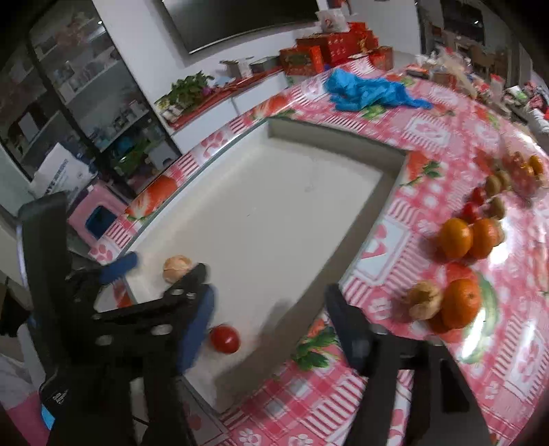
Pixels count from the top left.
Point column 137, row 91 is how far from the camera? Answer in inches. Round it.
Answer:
Depth: 36 inches.
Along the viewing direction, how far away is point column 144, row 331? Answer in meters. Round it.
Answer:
Somewhere near 0.09 meters.
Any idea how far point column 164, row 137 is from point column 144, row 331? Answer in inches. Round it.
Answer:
Estimated: 59 inches.
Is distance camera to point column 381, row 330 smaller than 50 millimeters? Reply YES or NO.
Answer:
NO
